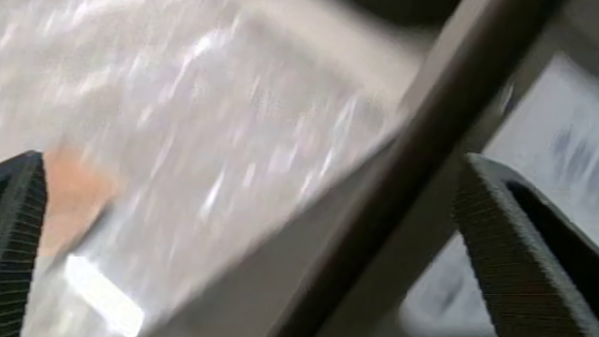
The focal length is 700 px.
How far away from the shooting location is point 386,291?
658mm

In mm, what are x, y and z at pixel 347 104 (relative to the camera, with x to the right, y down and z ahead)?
(35, -50, 566)

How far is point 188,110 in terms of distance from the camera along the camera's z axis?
0.480 meters

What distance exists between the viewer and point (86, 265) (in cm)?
34.7

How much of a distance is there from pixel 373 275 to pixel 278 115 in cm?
22.3

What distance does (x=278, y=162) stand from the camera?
1.565 feet

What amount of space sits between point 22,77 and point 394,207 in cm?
34.9

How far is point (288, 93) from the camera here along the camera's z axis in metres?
0.545

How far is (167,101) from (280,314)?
12.81 inches

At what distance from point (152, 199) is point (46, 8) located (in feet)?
0.645

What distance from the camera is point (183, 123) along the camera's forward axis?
0.465 metres

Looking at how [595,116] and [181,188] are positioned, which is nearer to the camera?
[181,188]

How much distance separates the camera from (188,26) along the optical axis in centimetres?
56.1

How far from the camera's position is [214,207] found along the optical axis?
1.375 ft

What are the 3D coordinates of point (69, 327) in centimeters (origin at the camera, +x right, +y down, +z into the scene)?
(-11.0, 7.6, 31.7)

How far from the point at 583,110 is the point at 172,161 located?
283 millimetres

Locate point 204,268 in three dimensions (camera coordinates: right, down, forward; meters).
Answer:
(-0.053, 0.055, 0.379)

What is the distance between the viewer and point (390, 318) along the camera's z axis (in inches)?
25.92

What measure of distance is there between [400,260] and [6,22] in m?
0.387
